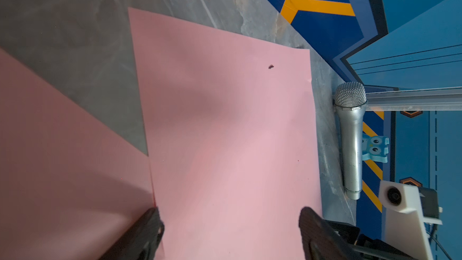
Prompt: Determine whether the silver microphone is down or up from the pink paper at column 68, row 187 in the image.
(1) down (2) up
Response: 2

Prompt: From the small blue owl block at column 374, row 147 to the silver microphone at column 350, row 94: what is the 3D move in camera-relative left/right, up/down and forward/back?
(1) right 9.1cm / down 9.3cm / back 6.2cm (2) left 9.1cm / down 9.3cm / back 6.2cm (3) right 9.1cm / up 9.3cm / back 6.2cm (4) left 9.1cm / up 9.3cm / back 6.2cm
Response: 4

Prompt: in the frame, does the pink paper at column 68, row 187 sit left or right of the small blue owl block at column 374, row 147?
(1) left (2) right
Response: 1

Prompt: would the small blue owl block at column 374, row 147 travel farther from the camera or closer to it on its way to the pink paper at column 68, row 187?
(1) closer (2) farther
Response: 1

